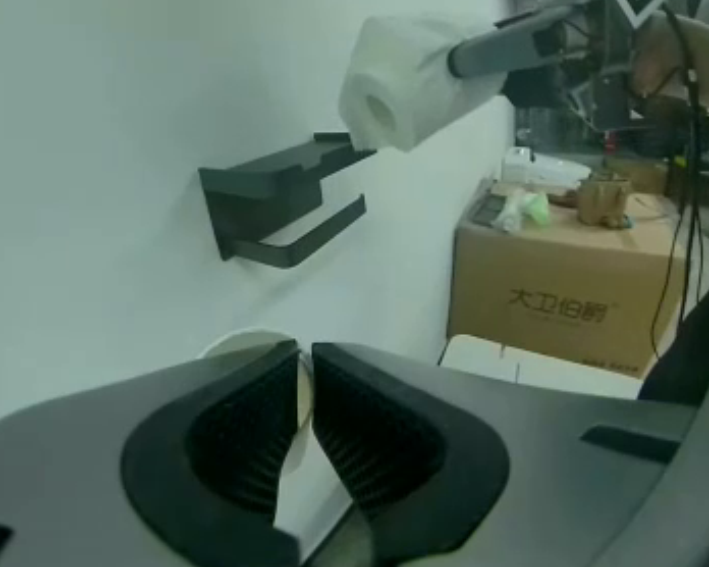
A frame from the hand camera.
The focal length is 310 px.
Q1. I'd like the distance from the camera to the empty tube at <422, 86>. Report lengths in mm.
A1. 197

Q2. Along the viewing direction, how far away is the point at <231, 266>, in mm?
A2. 310

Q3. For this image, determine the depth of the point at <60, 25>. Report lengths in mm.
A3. 100

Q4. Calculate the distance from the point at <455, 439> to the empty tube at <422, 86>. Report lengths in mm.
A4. 221

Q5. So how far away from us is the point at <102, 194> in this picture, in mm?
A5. 179

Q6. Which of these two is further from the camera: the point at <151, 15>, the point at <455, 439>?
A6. point at <151, 15>

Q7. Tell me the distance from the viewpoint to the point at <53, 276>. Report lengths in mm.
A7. 165

